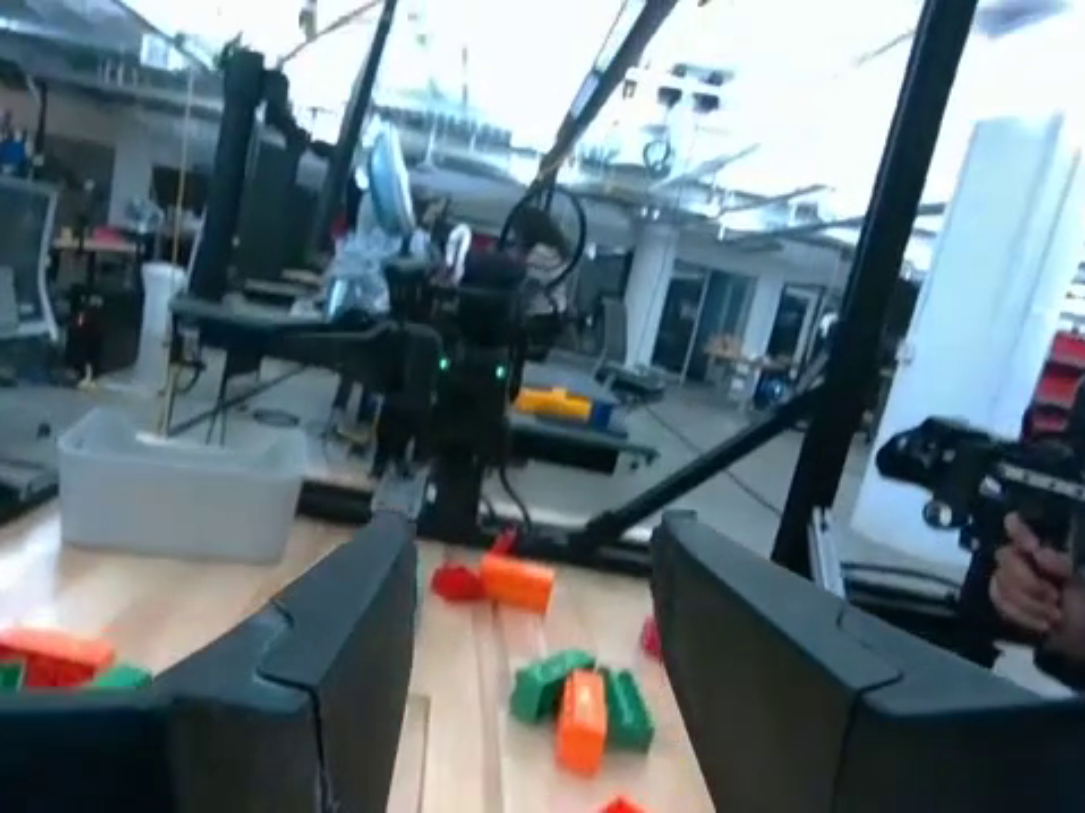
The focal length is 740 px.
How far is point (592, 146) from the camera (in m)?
4.75
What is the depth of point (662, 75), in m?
4.59
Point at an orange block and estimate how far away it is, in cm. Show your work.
Position in the image: (515, 578)
Edges: (480, 573), (551, 591)
Size in pixels = √((551 - 480)² + (591 - 573)²) = 73 px
Real size ≈ 6.2 cm
Distance from the camera = focal length · real size / size in pixels = 740 · 6.2 / 73 = 62.8 cm
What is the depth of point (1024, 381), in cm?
376.3
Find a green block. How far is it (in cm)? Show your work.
Position in the image: (540, 680)
Edges: (519, 716), (570, 650)
Size in pixels = √((570 - 519)² + (716 - 650)²) = 83 px
Real size ≈ 5.7 cm
Distance from the camera = focal length · real size / size in pixels = 740 · 5.7 / 83 = 50.8 cm
